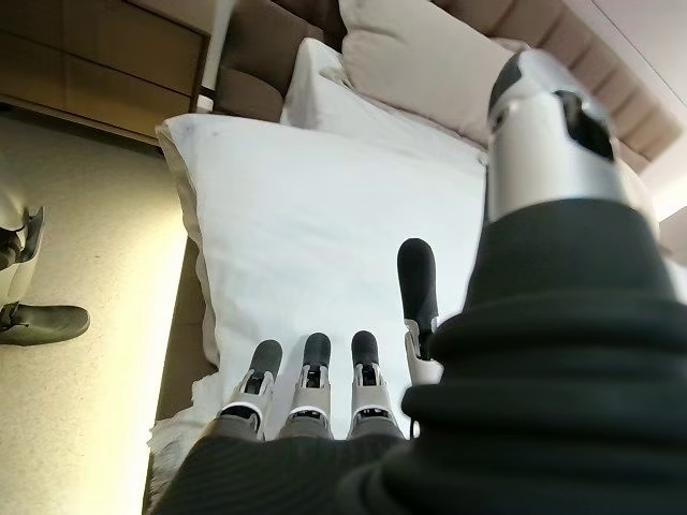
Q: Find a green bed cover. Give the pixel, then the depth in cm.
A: I'd need a view that shows the green bed cover, and this one doesn't.
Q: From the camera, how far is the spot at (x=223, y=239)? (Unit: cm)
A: The depth is 26 centimetres.
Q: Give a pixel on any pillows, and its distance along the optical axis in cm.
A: (x=414, y=54), 80 centimetres
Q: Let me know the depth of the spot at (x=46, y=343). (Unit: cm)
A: Around 49 centimetres.
